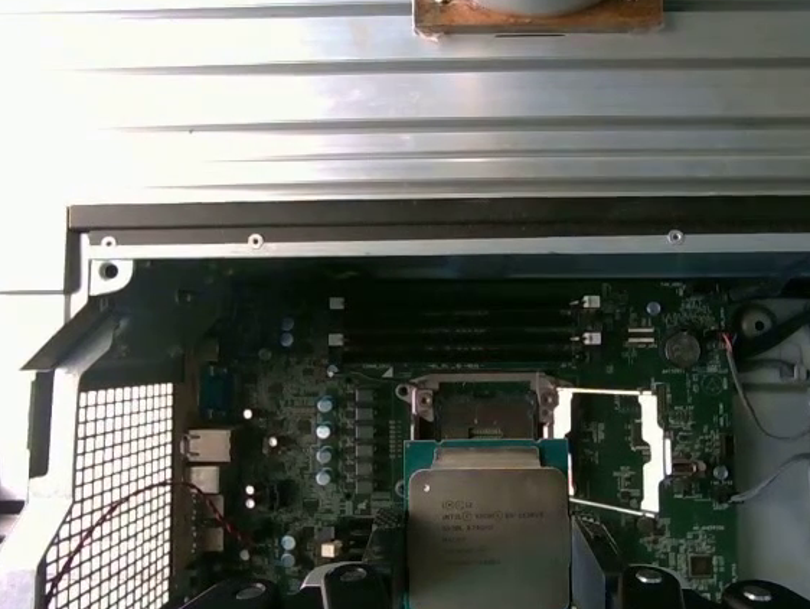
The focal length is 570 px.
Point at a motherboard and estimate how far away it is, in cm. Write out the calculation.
Pixel: (326, 374)
Edge pixels: (229, 435), (731, 439)
Apparent size = √((731 - 229)² + (439 - 435)²) = 502 px
True size ≈ 28.8 cm
Distance = focal length × true size / apparent size = 570 × 28.8 / 502 = 32.7 cm
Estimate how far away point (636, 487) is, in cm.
33.1
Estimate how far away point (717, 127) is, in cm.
36.0
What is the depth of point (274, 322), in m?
0.34
